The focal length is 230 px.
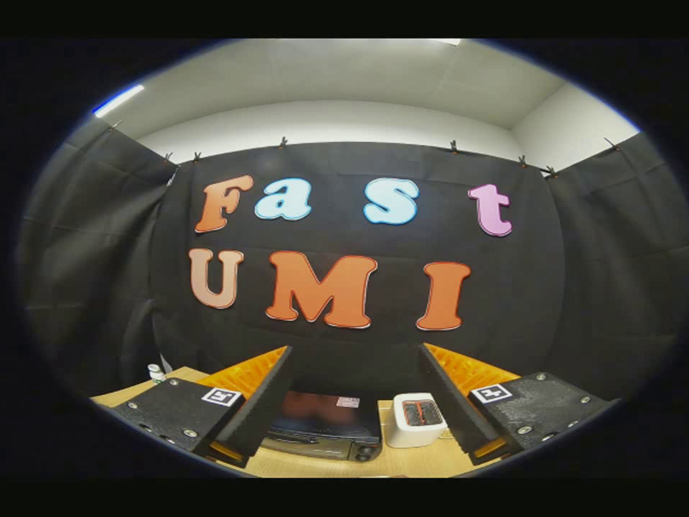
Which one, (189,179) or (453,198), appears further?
(189,179)

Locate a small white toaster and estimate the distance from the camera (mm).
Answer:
[419, 420], 447 mm

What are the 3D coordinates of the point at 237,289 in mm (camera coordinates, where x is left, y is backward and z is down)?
(433, -871, 139)

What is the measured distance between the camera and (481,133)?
1.598 metres

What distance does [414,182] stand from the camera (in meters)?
0.880

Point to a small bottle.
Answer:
[155, 373]

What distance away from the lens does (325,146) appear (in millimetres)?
967

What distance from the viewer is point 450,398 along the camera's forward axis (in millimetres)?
83

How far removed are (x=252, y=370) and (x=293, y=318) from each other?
750 mm

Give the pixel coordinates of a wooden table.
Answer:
(322, 467)

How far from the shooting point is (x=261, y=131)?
1.624m

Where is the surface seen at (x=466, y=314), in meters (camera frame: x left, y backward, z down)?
(-0.449, -0.765, 0.237)

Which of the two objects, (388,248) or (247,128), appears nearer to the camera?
(388,248)

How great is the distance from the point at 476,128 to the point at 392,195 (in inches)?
66.67

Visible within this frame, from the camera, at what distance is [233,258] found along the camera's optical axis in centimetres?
89.6

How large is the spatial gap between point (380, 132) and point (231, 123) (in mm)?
1393

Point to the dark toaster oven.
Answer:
(322,431)

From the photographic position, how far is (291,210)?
90.7 cm

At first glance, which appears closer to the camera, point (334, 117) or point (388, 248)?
point (388, 248)

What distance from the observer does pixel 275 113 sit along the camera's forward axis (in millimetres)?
1684

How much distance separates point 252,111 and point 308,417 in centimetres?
256.8
